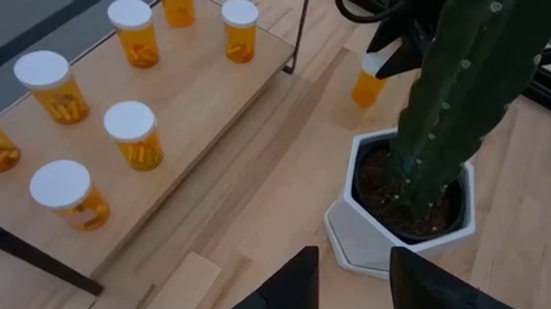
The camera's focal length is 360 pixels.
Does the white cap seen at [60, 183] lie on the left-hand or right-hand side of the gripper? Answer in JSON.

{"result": "left"}

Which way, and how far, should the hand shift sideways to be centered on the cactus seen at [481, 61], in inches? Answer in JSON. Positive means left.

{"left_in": -3.1}

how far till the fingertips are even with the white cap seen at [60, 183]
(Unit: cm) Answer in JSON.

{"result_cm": 19.3}

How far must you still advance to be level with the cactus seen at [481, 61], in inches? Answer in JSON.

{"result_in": 4.8}

